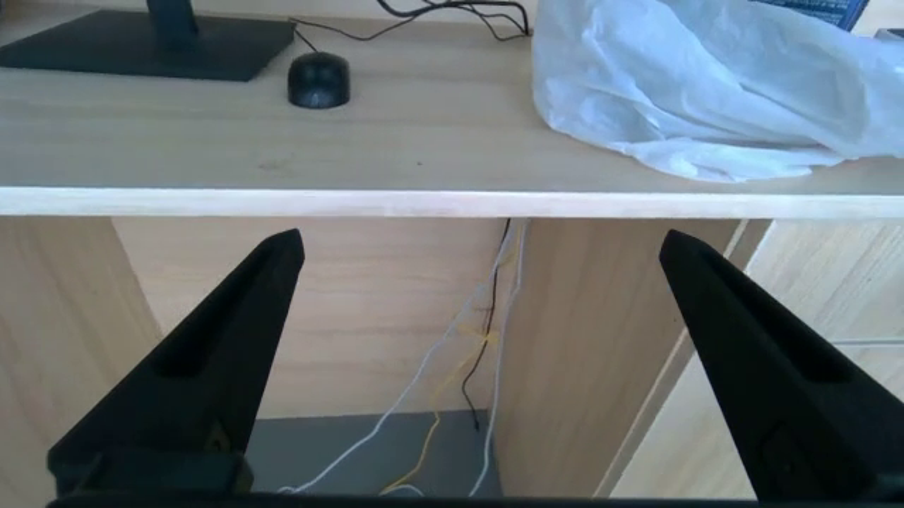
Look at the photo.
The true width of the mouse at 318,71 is 48 mm.
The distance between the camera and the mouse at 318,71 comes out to 373 mm.
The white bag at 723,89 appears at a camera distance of 286 mm.
